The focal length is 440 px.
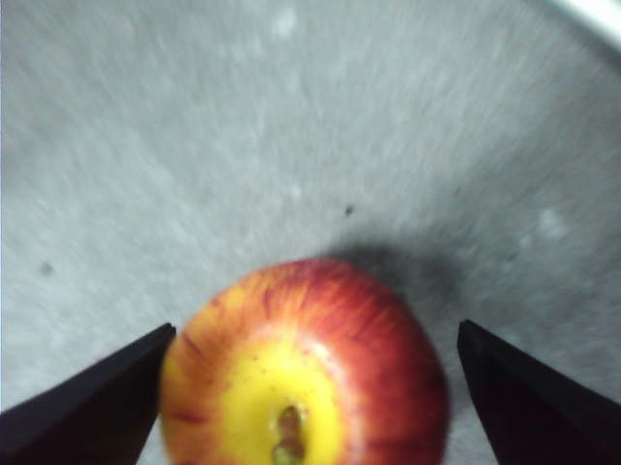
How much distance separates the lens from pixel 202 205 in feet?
0.551

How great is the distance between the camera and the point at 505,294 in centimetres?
14.8

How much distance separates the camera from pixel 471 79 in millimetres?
159

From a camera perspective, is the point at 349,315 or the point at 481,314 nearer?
the point at 349,315

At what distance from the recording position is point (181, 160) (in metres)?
0.171

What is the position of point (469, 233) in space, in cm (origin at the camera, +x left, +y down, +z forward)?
(-5.2, 0.1, 15.2)

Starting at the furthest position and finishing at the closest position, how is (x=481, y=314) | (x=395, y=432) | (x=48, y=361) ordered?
(x=48, y=361) > (x=481, y=314) > (x=395, y=432)

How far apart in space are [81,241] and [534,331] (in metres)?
0.169

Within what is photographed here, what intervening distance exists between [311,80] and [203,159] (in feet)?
0.169

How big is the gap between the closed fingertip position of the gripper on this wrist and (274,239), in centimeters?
5.0

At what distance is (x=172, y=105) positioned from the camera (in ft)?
0.574

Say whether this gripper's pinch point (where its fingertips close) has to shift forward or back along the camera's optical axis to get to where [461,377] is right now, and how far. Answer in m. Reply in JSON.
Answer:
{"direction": "forward", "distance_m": 0.024}

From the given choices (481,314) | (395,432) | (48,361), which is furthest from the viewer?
(48,361)

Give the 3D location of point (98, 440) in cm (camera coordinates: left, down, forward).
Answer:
(4.3, 4.1, 8.6)

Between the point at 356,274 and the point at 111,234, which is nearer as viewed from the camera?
the point at 356,274

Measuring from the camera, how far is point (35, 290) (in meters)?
0.174

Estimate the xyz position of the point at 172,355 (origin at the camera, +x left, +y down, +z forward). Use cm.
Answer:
(3.4, 2.9, 10.3)

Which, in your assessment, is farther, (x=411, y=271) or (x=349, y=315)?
(x=411, y=271)

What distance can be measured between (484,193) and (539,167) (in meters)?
0.020

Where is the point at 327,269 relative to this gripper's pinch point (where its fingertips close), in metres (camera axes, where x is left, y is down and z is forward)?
(-0.001, -0.020, -0.019)

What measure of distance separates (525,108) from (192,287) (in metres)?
0.136

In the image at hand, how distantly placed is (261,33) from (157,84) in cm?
4.6

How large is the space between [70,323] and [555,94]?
19.8 cm

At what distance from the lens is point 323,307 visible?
0.315 feet

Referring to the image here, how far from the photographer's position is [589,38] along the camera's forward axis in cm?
15.4

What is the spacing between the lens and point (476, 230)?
0.499 ft

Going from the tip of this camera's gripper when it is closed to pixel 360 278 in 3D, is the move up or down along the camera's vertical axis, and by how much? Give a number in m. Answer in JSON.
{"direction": "up", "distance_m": 0.018}
